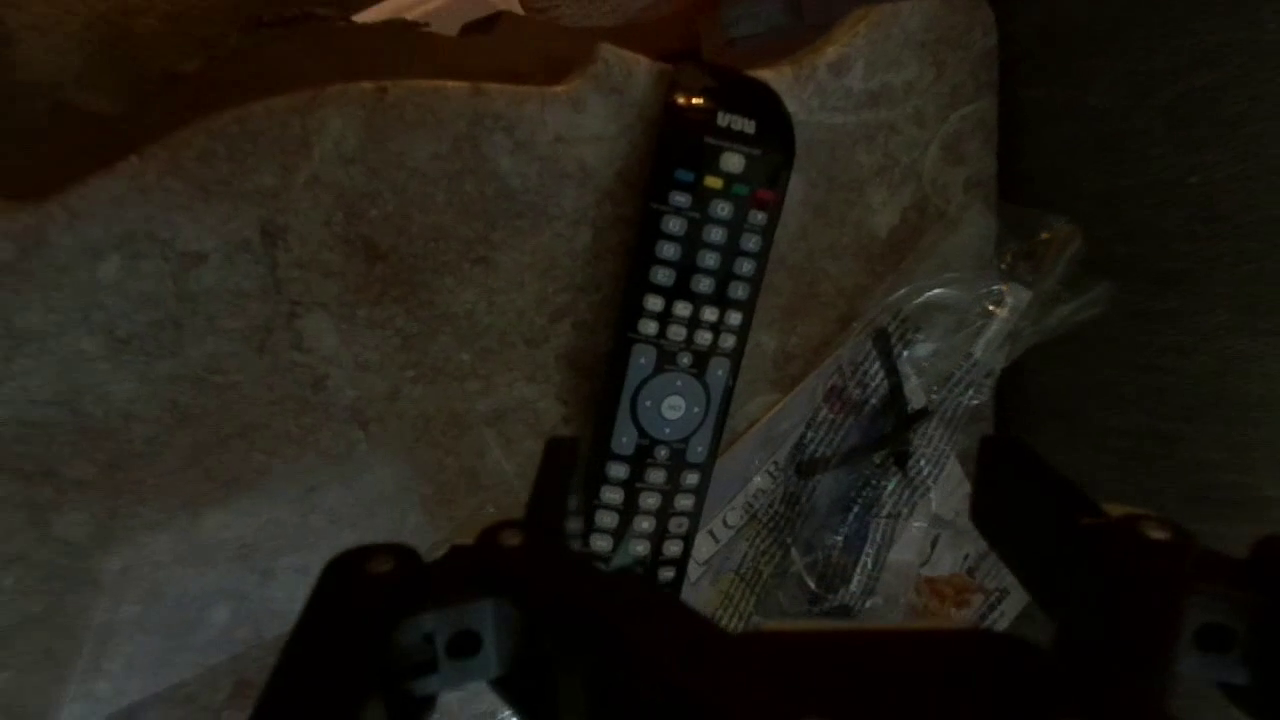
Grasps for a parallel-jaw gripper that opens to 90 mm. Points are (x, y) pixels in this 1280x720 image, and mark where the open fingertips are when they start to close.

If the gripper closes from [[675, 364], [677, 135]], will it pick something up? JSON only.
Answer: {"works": false, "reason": "too_narrow"}

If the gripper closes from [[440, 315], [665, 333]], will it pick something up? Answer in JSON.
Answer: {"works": false, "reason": "finger_hits_object"}

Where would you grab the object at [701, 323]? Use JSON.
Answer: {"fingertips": [[551, 350], [751, 337]]}

